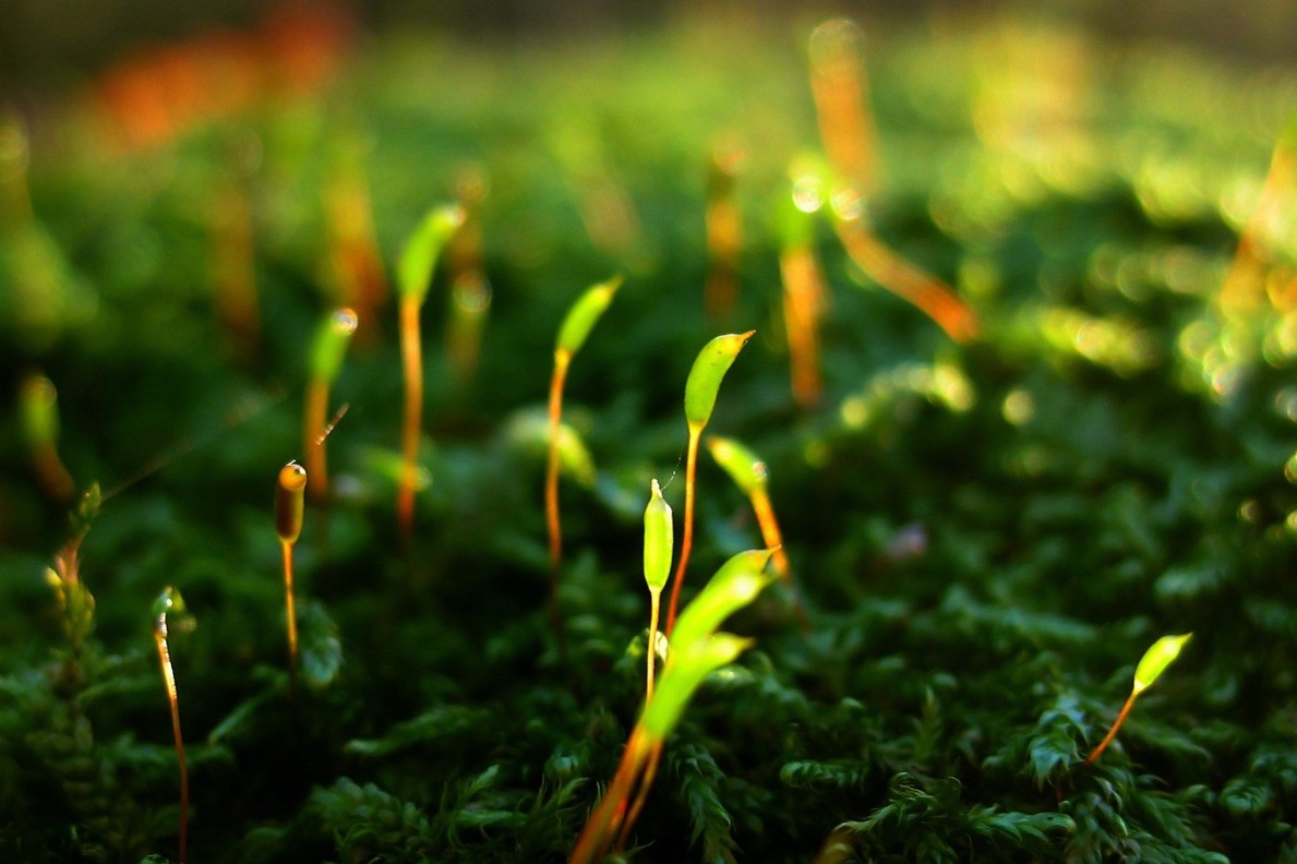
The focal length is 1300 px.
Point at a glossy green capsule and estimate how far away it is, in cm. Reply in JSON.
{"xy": [658, 540], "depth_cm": 4.3}
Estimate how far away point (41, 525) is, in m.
0.070
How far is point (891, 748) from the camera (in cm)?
4.7
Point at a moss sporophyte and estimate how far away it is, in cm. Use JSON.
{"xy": [656, 732], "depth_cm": 3.7}
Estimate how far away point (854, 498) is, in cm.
6.1
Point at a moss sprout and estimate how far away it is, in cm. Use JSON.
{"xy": [411, 340], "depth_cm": 5.6}
